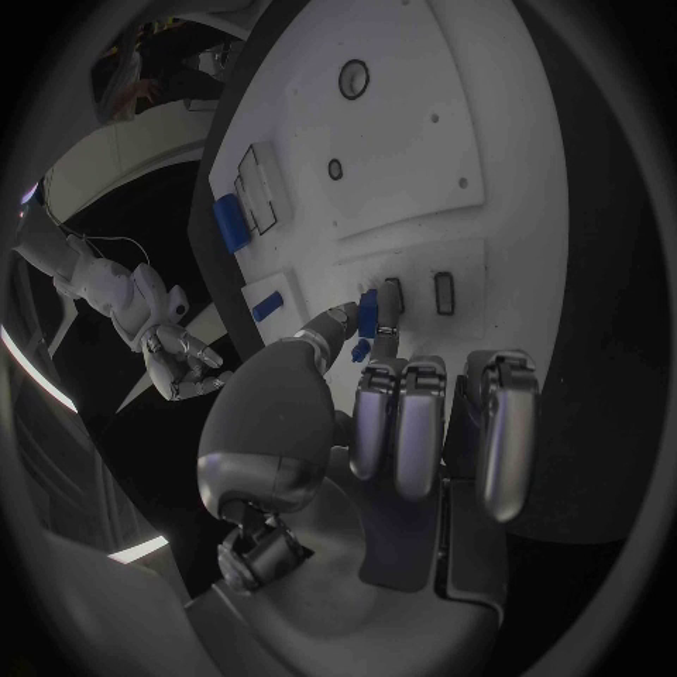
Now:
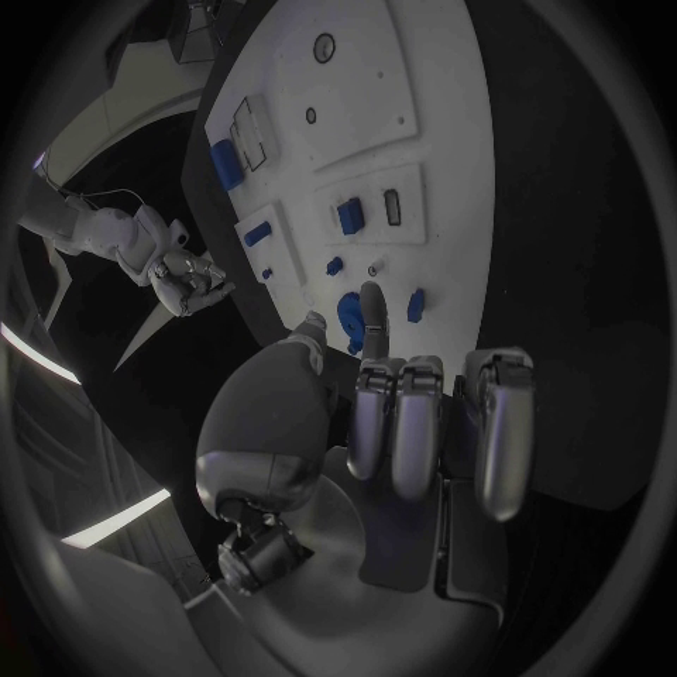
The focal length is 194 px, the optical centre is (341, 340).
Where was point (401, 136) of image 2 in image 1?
[462, 204]
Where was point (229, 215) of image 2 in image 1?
[235, 276]
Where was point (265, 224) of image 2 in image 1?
[276, 295]
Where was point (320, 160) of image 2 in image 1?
[348, 227]
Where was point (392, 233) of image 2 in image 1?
[442, 323]
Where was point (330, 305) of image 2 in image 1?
[353, 387]
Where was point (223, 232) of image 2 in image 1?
[229, 292]
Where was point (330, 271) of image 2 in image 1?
[357, 359]
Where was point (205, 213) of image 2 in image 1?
[211, 270]
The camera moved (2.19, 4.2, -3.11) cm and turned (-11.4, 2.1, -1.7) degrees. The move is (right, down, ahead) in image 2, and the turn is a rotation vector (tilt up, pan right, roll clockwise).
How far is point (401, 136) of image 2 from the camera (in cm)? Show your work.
In image 1: (462, 204)
Lens distortion: too large to triangulate
Depth: about 10.1 cm
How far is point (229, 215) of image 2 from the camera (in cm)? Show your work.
In image 1: (235, 276)
Lens distortion: too large to triangulate
Depth: about 34.7 cm
